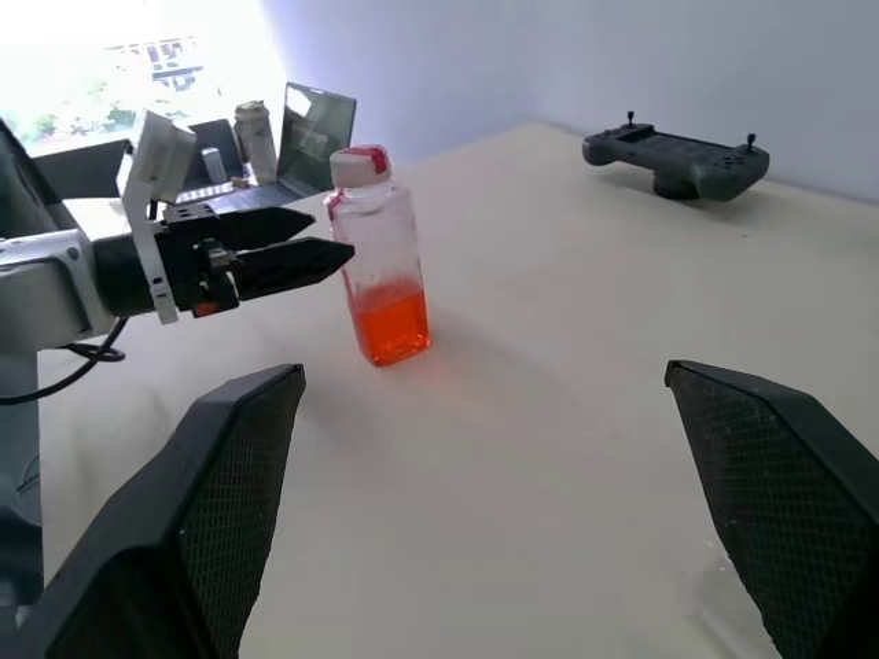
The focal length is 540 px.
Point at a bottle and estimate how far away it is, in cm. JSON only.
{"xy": [371, 209], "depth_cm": 35.8}
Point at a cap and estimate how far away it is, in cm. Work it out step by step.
Position in the image: (359, 165)
Edge pixels: (331, 171), (389, 161)
Span in pixels = sqrt((389 - 331)^2 + (171 - 161)^2) = 59 px
Physical span: about 4.1 cm
Depth = focal length * physical span / span in pixels = 540 * 4.1 / 59 = 37.5 cm
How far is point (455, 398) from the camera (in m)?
0.38
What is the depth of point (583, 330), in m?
0.43
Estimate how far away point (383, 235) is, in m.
0.37
